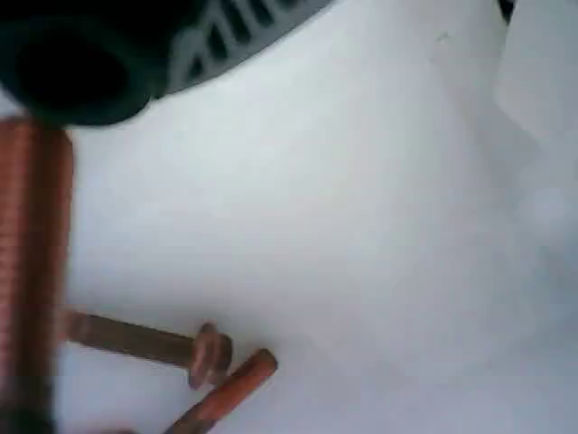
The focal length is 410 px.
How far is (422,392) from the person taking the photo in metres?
0.224

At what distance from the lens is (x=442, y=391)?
0.224 metres

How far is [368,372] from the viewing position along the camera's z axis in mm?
226

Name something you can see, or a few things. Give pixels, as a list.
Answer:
- black sleeve (73, 63)

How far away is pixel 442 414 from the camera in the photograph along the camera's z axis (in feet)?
0.719
